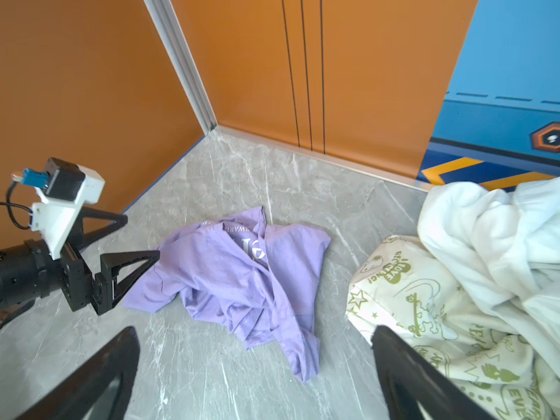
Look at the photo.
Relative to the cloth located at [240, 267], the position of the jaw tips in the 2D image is lower.
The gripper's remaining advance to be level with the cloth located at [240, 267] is 0.238 metres.
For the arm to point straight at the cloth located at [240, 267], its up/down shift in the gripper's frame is 0.173 metres down.
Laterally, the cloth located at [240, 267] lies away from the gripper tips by 0.021 metres left.
